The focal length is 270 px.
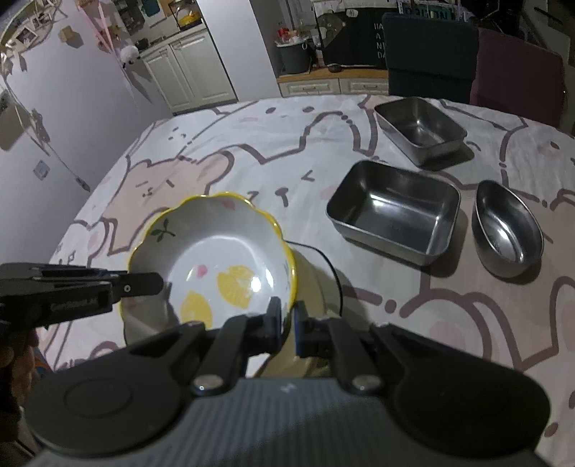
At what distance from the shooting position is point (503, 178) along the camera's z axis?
0.294 metres

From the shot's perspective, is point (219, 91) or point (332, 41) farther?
point (219, 91)

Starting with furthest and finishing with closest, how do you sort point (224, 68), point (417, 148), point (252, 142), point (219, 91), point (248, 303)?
point (219, 91), point (224, 68), point (252, 142), point (417, 148), point (248, 303)

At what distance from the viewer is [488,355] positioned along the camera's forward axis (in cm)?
19.1

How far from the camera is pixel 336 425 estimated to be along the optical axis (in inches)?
1.70

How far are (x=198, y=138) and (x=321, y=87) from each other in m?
1.721

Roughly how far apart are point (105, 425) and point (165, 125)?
2.640 feet

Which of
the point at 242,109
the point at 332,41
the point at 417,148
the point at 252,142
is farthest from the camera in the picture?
the point at 332,41

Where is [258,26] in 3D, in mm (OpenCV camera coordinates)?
(-218, -1636, 1502)

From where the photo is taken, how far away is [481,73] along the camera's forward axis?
104.9 centimetres

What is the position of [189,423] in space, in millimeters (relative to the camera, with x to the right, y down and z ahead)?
(-19, 35, 41)

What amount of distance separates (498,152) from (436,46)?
0.737 meters

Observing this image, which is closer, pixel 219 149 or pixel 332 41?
pixel 219 149

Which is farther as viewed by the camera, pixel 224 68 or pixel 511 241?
pixel 224 68

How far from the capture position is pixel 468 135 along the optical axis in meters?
0.357

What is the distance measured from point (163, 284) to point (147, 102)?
1172 millimetres

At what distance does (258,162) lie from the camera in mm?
435

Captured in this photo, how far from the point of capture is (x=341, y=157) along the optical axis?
391mm

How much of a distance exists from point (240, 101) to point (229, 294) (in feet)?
8.085

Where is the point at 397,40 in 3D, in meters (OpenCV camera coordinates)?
(0.424, -0.792, 0.744)

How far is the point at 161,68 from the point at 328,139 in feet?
8.602

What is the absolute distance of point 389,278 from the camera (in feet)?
0.884

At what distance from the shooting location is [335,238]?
1.032ft
